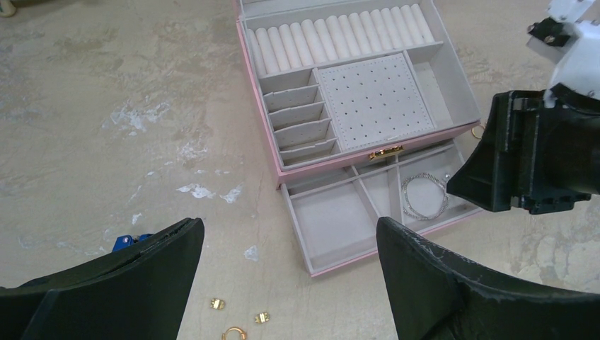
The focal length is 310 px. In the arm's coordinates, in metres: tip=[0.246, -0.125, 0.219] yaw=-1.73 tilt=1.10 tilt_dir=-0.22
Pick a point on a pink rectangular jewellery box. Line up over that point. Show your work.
Pink rectangular jewellery box: pixel (365, 113)
Where the gripper would land: (274, 242)
Offset right in the picture ≈ 0.087 m
Offset up in the picture ≈ 0.127 m
Picture right, in the arm's axes = (cos(yaw), sin(yaw)) = (cos(-1.73), sin(-1.73)) = (-0.159, -0.987)
Picture up, in the arm's axes = (-sin(yaw), cos(yaw)) = (0.987, -0.159)
Move = offset right * picture right + offset up * picture up = 0.087 * (-0.159, -0.987) + 0.127 * (0.987, -0.159) = (0.112, -0.106) m
New position = tip + move = (0.246, -0.125) + (0.112, -0.106) = (0.358, -0.231) m
Length of the move = sqrt(0.112^2 + (-0.106)^2) = 0.154 m
Already lined up (within 0.02 m)? 0.154 >= 0.02, so no
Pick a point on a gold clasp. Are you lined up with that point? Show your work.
Gold clasp: pixel (393, 151)
Where the gripper would land: (274, 242)
Offset right in the picture ≈ 0.117 m
Offset up in the picture ≈ 0.090 m
Picture right, in the arm's axes = (cos(yaw), sin(yaw)) = (cos(-1.73), sin(-1.73)) = (-0.159, -0.987)
Picture up, in the arm's axes = (-sin(yaw), cos(yaw)) = (0.987, -0.159)
Move = offset right * picture right + offset up * picture up = 0.117 * (-0.159, -0.987) + 0.090 * (0.987, -0.159) = (0.070, -0.130) m
New position = tip + move = (0.246, -0.125) + (0.070, -0.130) = (0.316, -0.255) m
Length of the move = sqrt(0.070^2 + (-0.130)^2) = 0.148 m
Lined up (within 0.02 m)? 0.148 >= 0.02, so no
